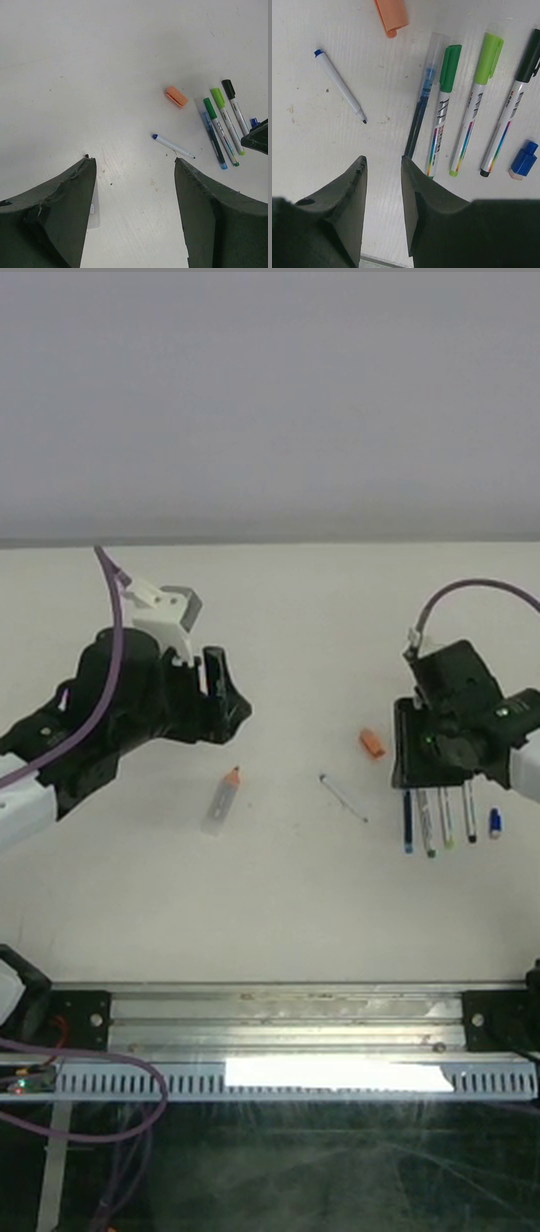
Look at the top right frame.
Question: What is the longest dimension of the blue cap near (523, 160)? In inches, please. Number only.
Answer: 1.6

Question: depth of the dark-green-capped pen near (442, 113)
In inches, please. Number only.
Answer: 8.3

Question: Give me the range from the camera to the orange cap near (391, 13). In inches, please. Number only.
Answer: 7.0

